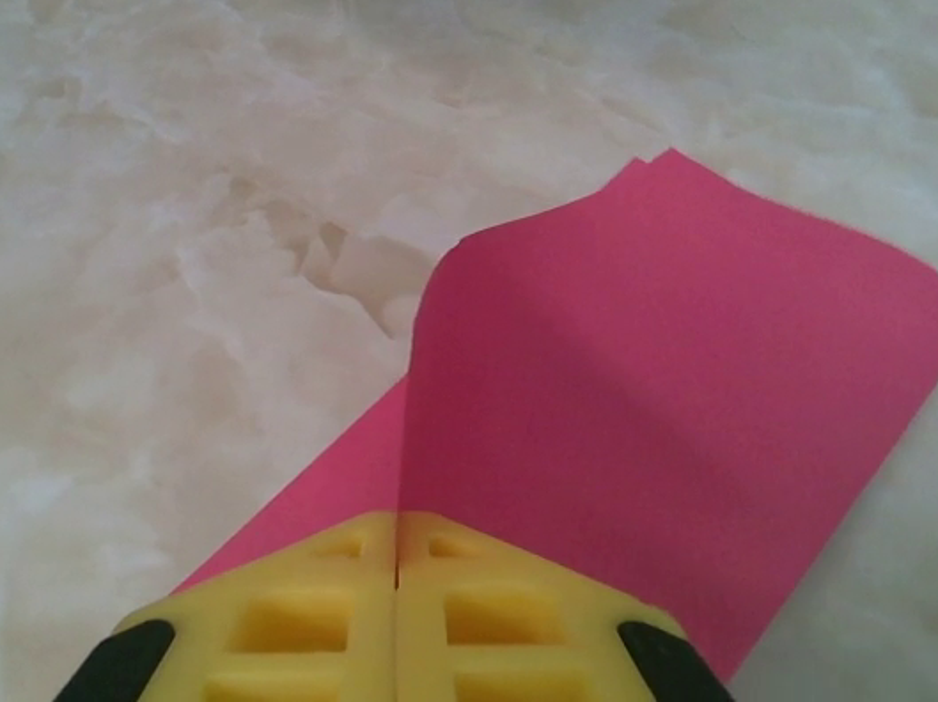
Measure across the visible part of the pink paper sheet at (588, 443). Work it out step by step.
Physical size ≈ 9.9 cm
Edge pixels: (417, 322), (793, 588)
Size in the image = √((793 − 417)² + (588 − 322)²) = 461 px
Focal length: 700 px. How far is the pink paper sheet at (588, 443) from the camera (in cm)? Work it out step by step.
Distance from the camera = focal length × physical size / size in the image = 700 × 9.9 / 461 = 15.0 cm
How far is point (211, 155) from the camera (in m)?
0.22
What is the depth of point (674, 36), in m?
0.25
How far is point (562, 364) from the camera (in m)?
0.17
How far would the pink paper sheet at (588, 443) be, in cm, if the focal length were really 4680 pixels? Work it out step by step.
Distance from the camera = focal length × physical size / size in the image = 4680 × 9.9 / 461 = 100.5 cm
